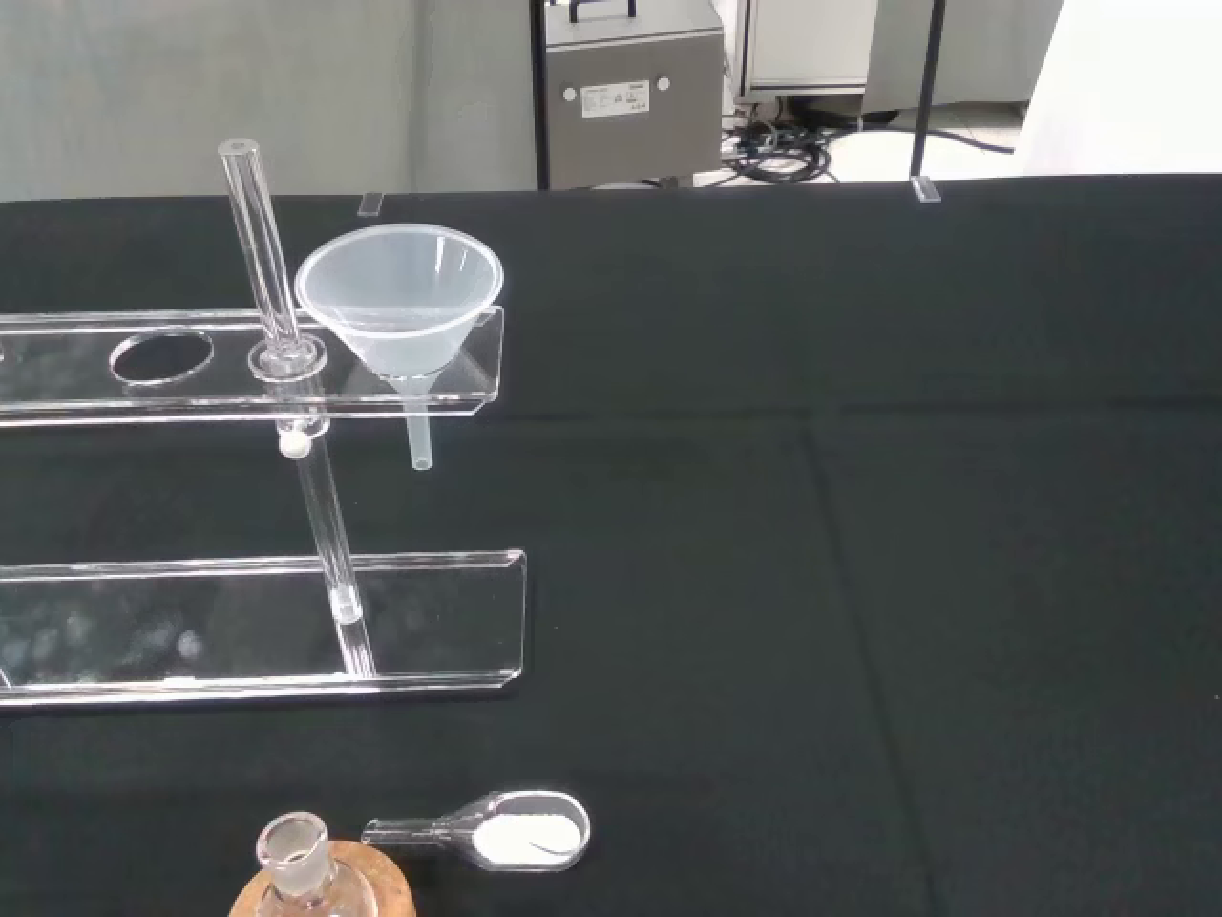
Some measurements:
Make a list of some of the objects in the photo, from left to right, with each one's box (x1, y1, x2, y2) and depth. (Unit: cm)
clear acrylic rack: [0, 139, 527, 707], 66.0 cm
clear glass flask: [256, 812, 378, 917], 46.2 cm
translucent plastic funnel: [296, 224, 504, 378], 54.7 cm
clear scoop with powder: [361, 791, 590, 871], 55.5 cm
gray metal box: [546, 0, 724, 189], 214.8 cm

